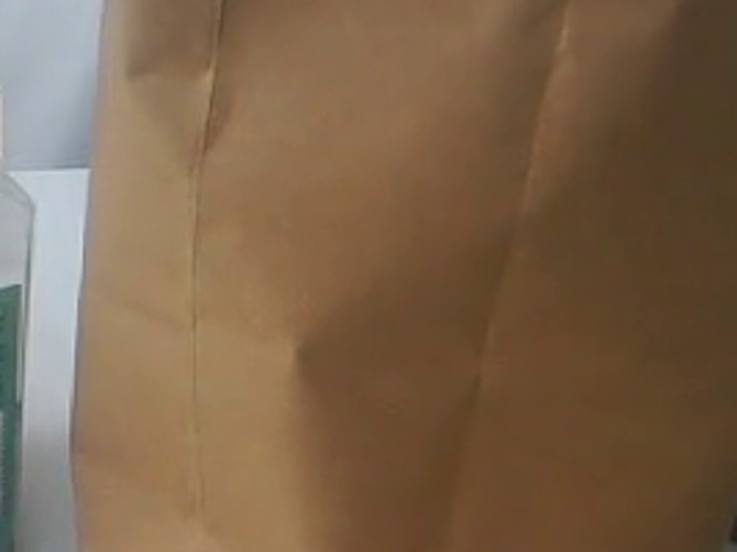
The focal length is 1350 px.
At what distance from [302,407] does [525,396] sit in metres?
0.051

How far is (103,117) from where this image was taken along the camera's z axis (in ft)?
1.004

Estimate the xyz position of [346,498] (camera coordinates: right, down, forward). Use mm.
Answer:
(-5, 52, 315)

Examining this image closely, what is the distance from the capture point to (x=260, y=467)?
1.047ft

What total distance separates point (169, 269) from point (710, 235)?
0.118m

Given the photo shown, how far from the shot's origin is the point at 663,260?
0.302m

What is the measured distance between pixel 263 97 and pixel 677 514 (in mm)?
144

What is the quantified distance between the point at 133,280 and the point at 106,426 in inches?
2.06

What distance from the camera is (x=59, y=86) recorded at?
0.836 metres

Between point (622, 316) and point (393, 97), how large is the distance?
0.072 meters

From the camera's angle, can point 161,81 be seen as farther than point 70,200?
No

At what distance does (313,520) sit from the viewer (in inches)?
12.53

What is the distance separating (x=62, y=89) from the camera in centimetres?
83.7

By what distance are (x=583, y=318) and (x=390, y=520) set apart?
65mm

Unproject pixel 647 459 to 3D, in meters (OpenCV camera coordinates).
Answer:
(0.065, 0.043, 0.326)

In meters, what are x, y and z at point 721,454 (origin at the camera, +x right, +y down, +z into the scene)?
(0.083, 0.042, 0.331)

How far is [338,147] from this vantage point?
0.938 ft

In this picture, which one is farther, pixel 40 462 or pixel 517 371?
pixel 40 462

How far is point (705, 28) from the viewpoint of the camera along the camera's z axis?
10.96 inches

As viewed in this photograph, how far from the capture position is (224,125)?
289 mm

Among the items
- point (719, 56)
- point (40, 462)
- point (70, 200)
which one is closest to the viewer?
point (719, 56)

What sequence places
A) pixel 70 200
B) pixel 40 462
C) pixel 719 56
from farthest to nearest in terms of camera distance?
pixel 70 200, pixel 40 462, pixel 719 56
